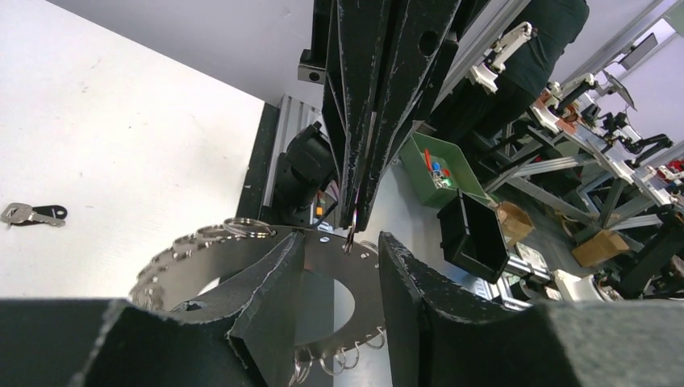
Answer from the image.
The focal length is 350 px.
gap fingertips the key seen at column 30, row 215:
39 centimetres
